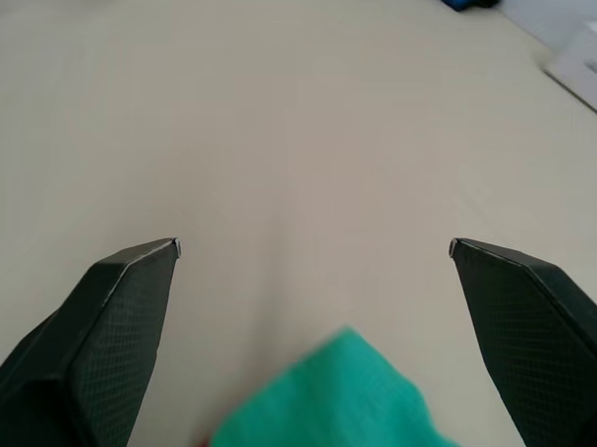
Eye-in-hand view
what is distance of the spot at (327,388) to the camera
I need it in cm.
Depth: 14.7 cm.
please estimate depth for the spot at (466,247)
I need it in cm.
Depth: 9.8 cm.
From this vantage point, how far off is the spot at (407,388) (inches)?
6.0 in, roughly.
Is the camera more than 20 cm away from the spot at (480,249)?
no
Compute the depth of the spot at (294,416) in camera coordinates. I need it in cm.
Its depth is about 14.3 cm.
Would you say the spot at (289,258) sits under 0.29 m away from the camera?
yes
